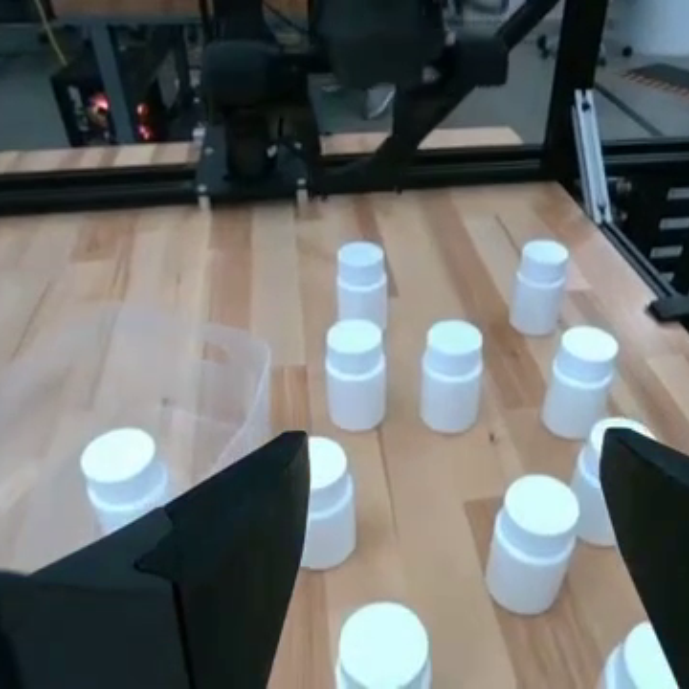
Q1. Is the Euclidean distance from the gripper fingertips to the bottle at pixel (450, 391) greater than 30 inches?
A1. no

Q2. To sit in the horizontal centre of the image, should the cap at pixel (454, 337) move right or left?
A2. left

